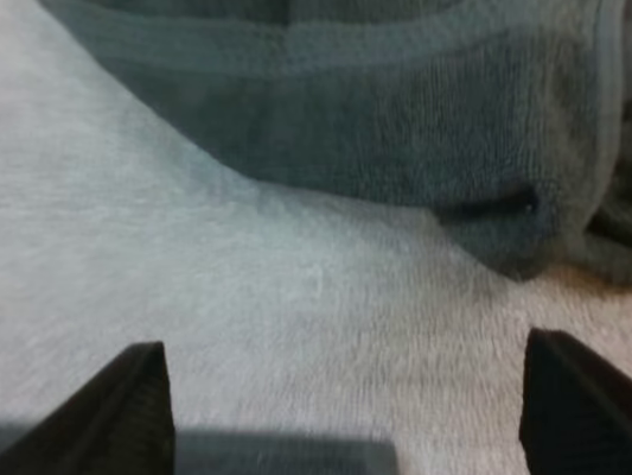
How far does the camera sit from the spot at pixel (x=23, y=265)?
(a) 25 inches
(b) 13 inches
b
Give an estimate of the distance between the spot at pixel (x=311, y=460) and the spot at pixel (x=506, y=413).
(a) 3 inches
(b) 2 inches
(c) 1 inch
a
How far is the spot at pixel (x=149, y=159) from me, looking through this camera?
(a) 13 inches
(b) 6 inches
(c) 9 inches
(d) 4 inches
a
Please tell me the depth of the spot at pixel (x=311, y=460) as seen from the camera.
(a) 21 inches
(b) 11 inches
b
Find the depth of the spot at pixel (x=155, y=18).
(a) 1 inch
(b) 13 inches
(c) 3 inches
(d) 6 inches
b
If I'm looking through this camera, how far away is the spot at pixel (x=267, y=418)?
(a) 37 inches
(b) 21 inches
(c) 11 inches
c
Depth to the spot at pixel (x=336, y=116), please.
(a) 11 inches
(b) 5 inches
a
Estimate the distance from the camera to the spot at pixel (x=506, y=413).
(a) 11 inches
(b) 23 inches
a
